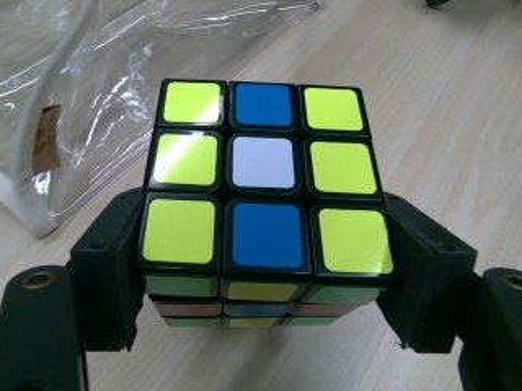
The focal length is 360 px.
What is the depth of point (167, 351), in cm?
14.0
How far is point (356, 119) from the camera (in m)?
0.078
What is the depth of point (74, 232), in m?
0.166
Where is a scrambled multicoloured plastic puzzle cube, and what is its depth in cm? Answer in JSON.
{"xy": [265, 253], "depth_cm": 6.3}
